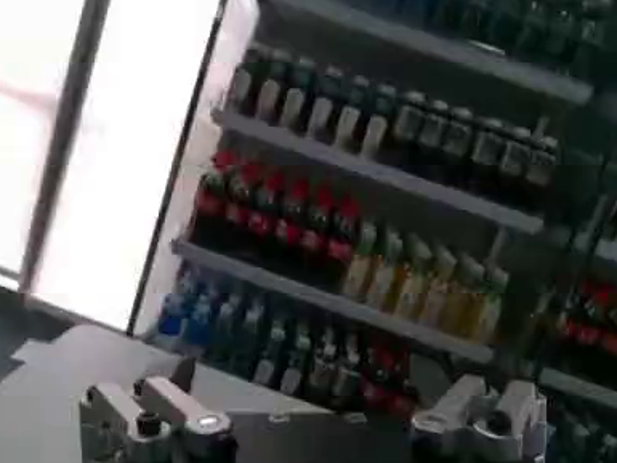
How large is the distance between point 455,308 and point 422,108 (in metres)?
0.529

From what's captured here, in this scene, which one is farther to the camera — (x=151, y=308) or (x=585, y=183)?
(x=151, y=308)

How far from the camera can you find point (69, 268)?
208.6cm

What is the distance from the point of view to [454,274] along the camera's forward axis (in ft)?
4.682

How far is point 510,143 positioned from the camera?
1.387m

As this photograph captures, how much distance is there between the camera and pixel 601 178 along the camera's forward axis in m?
1.233

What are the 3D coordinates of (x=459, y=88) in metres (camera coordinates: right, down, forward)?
(0.436, -0.416, 1.576)

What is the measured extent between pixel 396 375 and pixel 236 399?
2.922ft

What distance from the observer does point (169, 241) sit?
1.385m

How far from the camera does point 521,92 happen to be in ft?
4.832

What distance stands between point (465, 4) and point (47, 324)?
1.891 meters

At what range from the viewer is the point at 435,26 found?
1382 millimetres

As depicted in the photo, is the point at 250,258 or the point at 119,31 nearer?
the point at 250,258

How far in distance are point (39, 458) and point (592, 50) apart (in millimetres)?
1476

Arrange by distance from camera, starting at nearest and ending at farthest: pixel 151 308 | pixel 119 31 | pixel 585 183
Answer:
pixel 585 183
pixel 151 308
pixel 119 31

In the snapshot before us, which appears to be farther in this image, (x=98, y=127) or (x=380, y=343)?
(x=98, y=127)

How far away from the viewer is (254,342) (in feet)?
4.633

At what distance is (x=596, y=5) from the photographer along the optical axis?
1368 mm

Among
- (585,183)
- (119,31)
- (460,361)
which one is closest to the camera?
(585,183)

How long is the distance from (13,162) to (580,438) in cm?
215.9

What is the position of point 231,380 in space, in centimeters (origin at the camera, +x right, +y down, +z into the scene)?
(-9.5, 18.2, 63.9)

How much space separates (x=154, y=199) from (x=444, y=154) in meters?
1.151

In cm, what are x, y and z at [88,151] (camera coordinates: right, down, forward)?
(-86.0, -31.3, 201.5)
